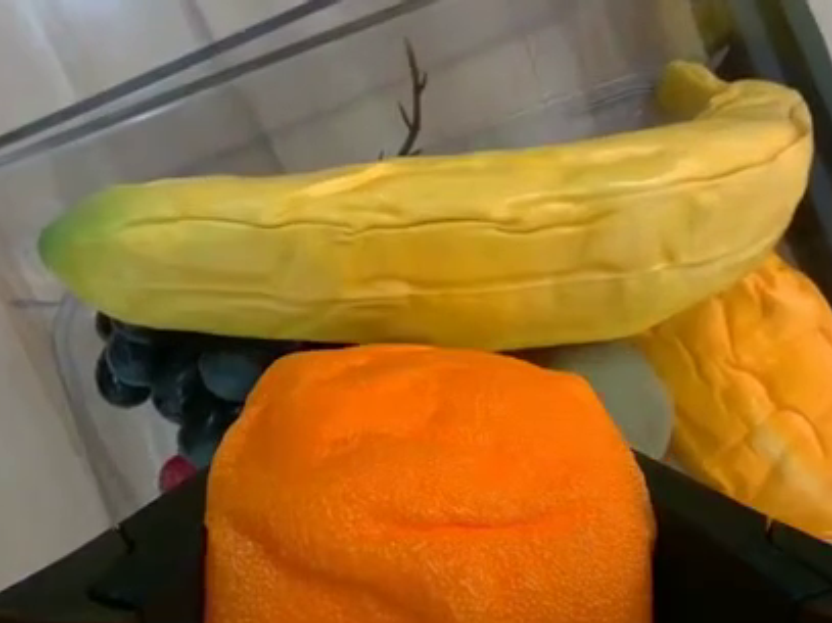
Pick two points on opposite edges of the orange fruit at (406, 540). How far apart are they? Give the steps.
Actual span ≈ 5.3 cm
Edges: (205, 540), (653, 540)
Span in the image = 653 − 205 = 448 px
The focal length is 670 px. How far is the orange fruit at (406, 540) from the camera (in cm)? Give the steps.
Depth = focal length × actual span / span in the image = 670 × 5.3 / 448 = 7.9 cm
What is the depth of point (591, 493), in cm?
8.2
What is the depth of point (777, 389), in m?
0.169
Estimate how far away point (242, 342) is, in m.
0.153
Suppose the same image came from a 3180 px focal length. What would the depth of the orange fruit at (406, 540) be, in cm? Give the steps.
Depth = focal length × actual span / span in the image = 3180 × 5.3 / 448 = 37.6 cm
